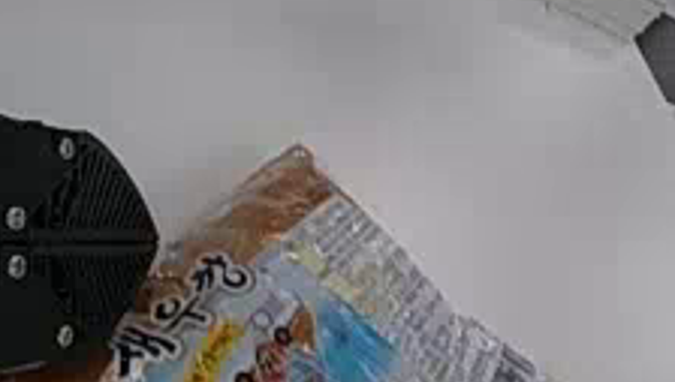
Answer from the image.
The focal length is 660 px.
[INFO] point column 203, row 10 z distance from camera: 34.1 centimeters
[INFO] camera range to point column 477, row 314: 31.8 centimeters
[INFO] point column 224, row 106 distance to camera: 30.8 centimeters
[INFO] point column 43, row 28 depth: 27.9 centimeters
[INFO] real distance point column 103, row 25 to point column 317, row 79: 11.1 centimeters
[INFO] depth difference (point column 317, row 79 farther than point column 103, row 25): 5.9 centimeters
[INFO] distance from point column 224, row 106 to point column 109, row 67: 5.2 centimeters
